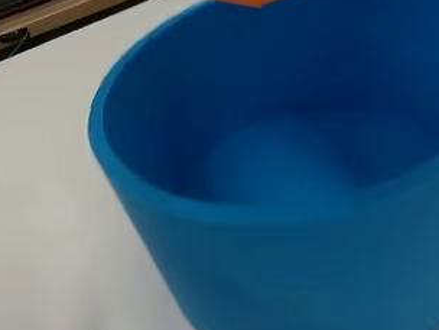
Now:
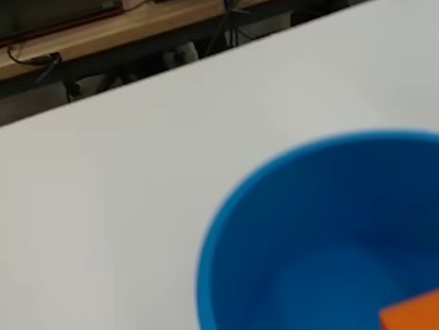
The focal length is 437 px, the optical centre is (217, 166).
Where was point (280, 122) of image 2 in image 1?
hidden
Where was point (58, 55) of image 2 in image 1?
[26, 31]
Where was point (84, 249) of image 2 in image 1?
[33, 166]
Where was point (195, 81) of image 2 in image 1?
[146, 17]
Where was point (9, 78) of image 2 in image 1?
out of view
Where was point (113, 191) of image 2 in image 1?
[62, 117]
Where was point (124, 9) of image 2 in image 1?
out of view
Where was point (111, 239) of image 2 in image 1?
[59, 155]
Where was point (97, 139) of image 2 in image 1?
[49, 76]
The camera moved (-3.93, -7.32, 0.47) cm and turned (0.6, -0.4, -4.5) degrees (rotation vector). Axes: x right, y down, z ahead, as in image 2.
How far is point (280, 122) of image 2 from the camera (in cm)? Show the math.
Same point in image 1: hidden, so can't triangulate
Depth by eye ~ 41.7 cm
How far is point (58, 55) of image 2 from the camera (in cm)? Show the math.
Same point in image 1: (26, 31)
Lens distortion: small
With the camera's turn undone = (26, 31) rotated by (-0.6, 0.4, 4.5) degrees = (41, 22)
Shift in y = 22 - 55 = -33 px
Pixels from centre = 22 - 166 = -144 px
Depth = (focal length * move down - pixels from centre * move ahead) / shift = (437 * (-7.32) - (-144) * 0.47) / (-33) = (-3198.84 - (-67.68)) / (-33) = -3131.16 / (-33) = 94.9 cm
